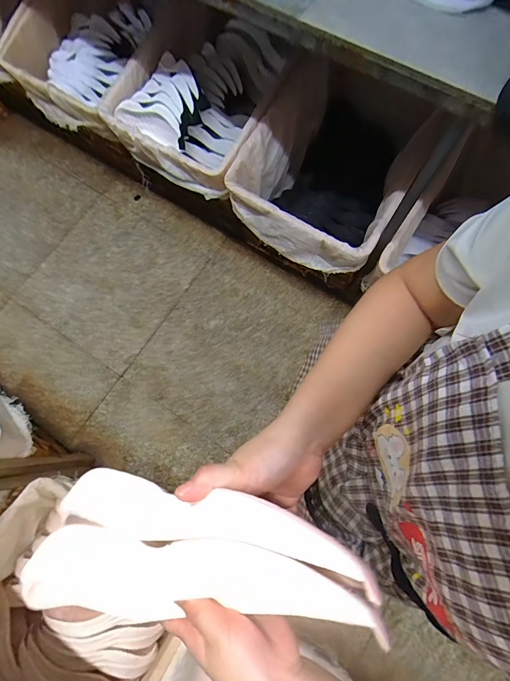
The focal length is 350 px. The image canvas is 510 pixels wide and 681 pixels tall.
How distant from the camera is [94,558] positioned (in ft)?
0.914

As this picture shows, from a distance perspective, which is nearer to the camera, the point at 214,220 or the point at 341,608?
the point at 341,608

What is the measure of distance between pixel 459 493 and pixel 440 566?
60mm

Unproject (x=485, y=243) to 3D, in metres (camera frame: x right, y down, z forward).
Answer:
(0.155, -0.066, 0.234)

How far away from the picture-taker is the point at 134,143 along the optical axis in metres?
1.113

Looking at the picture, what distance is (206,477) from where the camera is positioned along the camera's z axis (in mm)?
265

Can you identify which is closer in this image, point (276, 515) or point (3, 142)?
point (276, 515)

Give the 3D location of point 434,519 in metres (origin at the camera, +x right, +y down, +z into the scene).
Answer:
(0.119, 0.118, 0.230)

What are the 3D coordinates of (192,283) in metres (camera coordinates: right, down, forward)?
(-0.260, -0.241, 1.457)

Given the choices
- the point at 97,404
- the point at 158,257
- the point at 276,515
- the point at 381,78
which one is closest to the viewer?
the point at 276,515

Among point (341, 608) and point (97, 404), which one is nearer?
point (341, 608)

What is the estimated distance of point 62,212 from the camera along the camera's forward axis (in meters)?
1.600

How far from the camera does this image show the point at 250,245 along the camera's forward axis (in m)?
1.452

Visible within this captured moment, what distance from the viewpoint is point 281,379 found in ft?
4.427

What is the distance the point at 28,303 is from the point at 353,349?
158.9cm

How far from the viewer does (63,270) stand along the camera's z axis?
5.041ft

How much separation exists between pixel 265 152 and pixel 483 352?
3.450 ft

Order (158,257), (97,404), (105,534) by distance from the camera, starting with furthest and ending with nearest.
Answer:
(158,257) > (97,404) > (105,534)

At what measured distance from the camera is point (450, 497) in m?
0.216

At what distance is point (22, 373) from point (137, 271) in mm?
617

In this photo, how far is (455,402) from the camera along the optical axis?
0.220 metres

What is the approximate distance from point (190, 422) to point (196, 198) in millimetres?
850

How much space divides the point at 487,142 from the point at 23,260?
1743 mm
